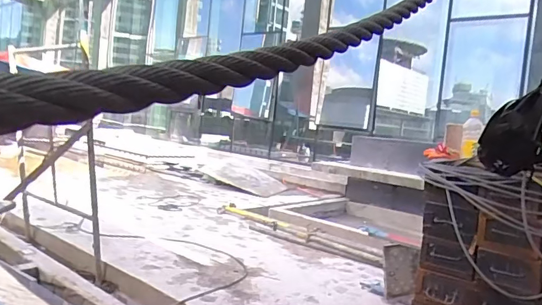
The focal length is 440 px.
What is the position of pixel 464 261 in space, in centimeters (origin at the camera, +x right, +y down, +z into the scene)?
(78.0, 43.7, 176.2)

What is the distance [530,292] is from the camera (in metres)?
1.628

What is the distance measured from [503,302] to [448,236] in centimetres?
30.4

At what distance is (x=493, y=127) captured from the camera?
130.7 centimetres

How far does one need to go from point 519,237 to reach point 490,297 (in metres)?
0.263

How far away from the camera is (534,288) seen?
1.623m

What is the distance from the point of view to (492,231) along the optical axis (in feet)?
5.568

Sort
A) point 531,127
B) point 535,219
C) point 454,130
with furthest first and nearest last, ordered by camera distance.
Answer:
point 454,130 → point 535,219 → point 531,127

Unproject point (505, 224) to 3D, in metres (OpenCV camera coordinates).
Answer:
(0.901, 0.276, 1.670)

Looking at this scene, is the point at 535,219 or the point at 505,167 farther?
the point at 535,219

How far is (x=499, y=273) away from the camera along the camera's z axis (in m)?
1.680

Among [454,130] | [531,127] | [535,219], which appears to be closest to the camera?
[531,127]

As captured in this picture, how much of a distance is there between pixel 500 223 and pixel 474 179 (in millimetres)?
191

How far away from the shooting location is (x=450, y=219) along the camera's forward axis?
1.787 meters

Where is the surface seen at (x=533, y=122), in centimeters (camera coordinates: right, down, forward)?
(74.7, -8.6, 122.9)

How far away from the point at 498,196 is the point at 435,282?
45.4cm

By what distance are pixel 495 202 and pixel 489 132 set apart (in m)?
0.507

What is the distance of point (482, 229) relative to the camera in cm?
171.7

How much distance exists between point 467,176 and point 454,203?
119 mm

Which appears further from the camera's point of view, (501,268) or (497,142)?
(501,268)

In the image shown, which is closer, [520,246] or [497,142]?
[497,142]

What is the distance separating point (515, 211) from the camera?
164.2 centimetres

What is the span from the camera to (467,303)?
5.781ft
